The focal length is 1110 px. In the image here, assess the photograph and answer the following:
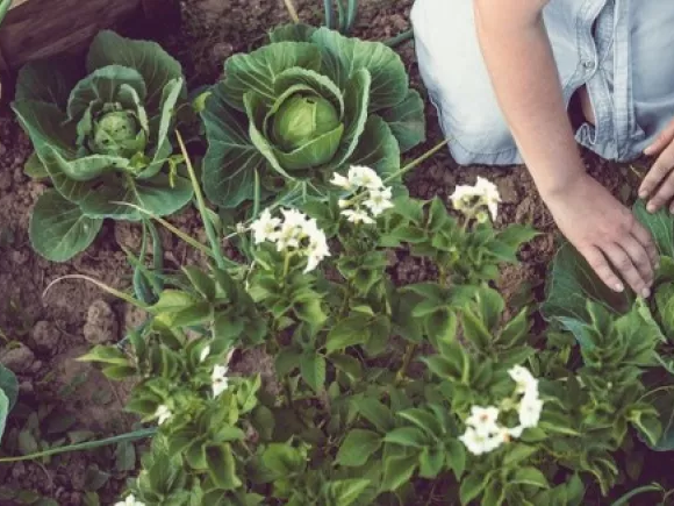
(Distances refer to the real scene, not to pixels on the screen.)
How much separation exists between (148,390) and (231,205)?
794 mm

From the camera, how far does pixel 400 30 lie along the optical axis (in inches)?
94.1

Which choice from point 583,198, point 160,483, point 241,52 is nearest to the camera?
point 160,483

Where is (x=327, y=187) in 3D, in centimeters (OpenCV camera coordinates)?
(-2, -12, 211)

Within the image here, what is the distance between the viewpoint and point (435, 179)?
2.29 metres

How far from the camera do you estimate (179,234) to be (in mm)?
2081

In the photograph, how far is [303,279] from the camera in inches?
57.7

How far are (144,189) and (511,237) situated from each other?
3.00ft

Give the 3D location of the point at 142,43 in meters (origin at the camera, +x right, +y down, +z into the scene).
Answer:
(-0.37, -0.40, 2.19)

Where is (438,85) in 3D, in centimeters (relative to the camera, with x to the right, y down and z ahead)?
(20, -33, 218)

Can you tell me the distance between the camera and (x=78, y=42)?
223 cm

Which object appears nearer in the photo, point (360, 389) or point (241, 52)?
point (360, 389)

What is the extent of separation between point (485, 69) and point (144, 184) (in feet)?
2.25

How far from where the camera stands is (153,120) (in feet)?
7.08

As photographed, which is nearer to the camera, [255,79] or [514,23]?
[514,23]

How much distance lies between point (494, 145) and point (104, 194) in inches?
29.9

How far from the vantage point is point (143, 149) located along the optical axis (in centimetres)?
214

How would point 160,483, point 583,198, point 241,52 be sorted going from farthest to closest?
1. point 241,52
2. point 583,198
3. point 160,483

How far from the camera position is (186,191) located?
2.16m

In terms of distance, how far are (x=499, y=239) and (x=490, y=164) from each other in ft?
2.48

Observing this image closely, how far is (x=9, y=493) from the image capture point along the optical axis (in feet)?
6.75

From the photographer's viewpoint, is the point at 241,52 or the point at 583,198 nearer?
the point at 583,198

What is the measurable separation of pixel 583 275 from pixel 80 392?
38.5 inches
